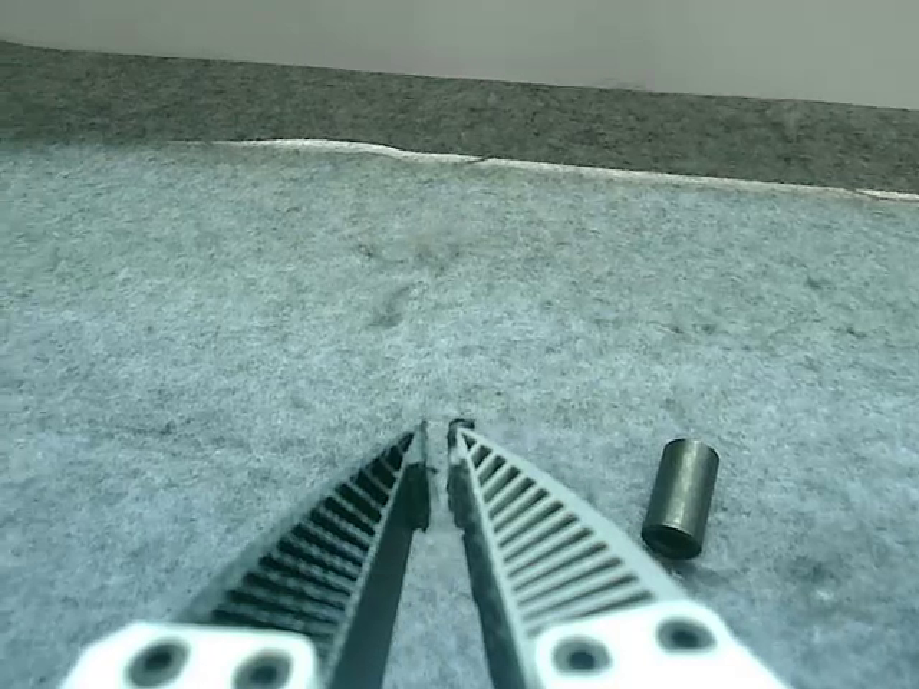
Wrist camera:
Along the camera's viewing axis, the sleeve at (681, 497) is 20 centimeters out.
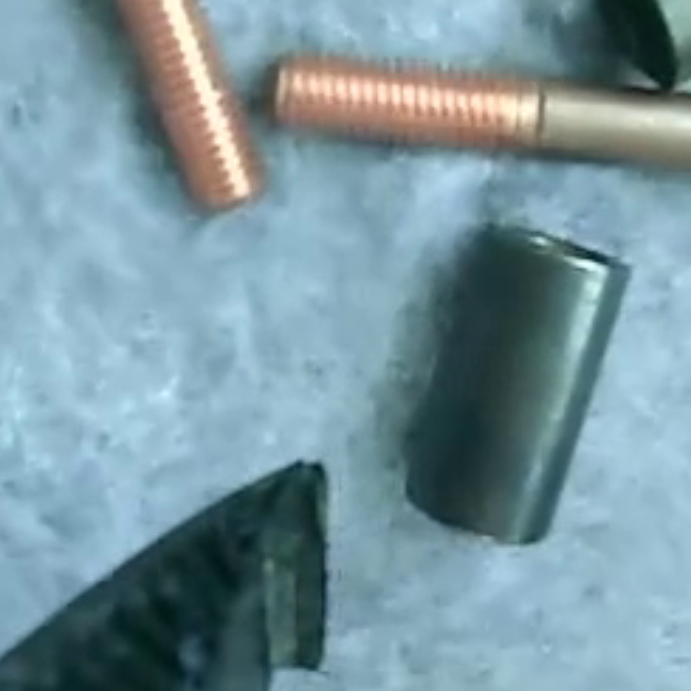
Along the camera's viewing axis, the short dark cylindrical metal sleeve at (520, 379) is 14 centimeters out.
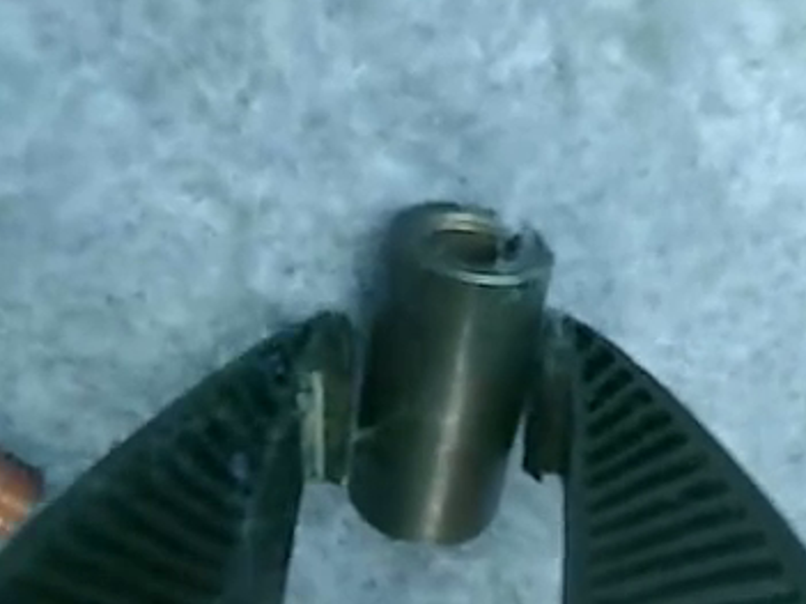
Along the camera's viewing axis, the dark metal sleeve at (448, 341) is 11 centimeters out.
